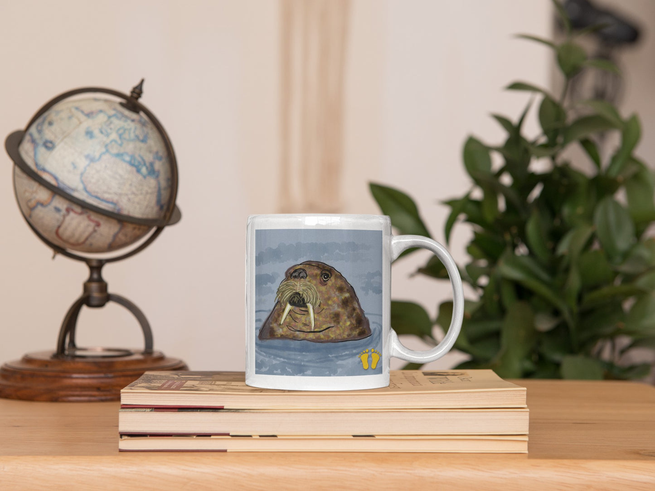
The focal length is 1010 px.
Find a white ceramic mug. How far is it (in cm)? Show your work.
Position in the image: (328, 301)
Edges: (245, 317), (460, 277)
Size in the image = sqrt((460 - 245)^2 + (317 - 277)^2) = 219 px
Actual size ≈ 12.2 cm
Distance from the camera = focal length * actual size / size in the image = 1010 * 12.2 / 219 = 56.3 cm
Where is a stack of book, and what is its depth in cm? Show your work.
Position in the image: (325, 416)
Edges: (118, 416), (525, 416)
Size in the image = 525 - 118 = 407 px
Actual size ≈ 21.9 cm
Distance from the camera = focal length * actual size / size in the image = 1010 * 21.9 / 407 = 54.3 cm
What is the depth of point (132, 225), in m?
0.755
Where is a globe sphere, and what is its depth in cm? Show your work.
Position in the image: (94, 174)
Edges: (26, 133), (164, 216)
Size in the image = sqrt((164 - 26)^2 + (216 - 133)^2) = 161 px
Actual size ≈ 12.0 cm
Distance from the camera = focal length * actual size / size in the image = 1010 * 12.0 / 161 = 75.3 cm
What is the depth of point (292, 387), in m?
0.563
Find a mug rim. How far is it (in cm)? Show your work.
Position in the image: (318, 214)
Edges: (249, 214), (388, 214)
Size in the image = 388 - 249 = 139 px
Actual size ≈ 7.8 cm
Distance from the camera = focal length * actual size / size in the image = 1010 * 7.8 / 139 = 56.7 cm
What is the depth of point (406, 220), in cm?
101.4
